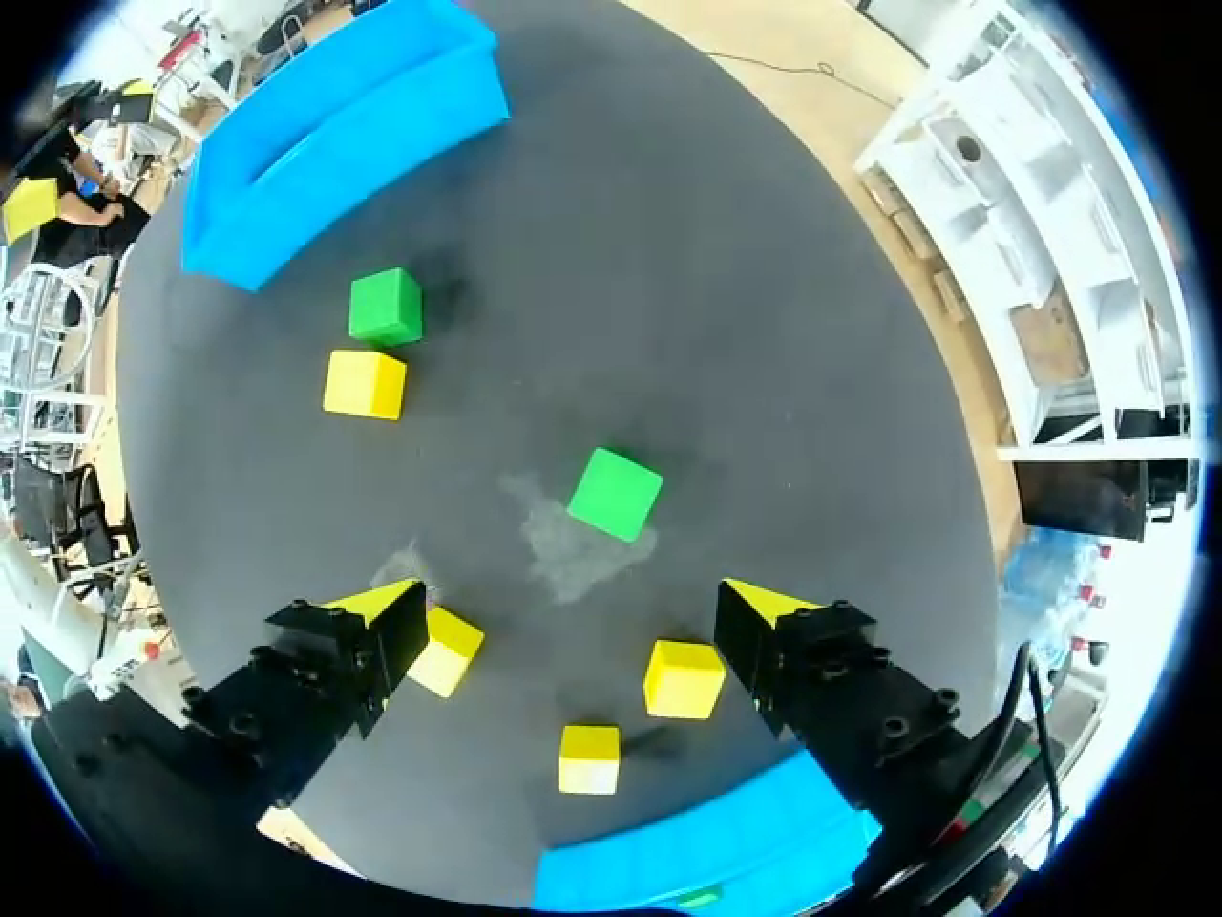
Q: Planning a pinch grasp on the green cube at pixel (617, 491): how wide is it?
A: 3.0 cm
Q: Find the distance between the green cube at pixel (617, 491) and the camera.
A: 15.5 cm
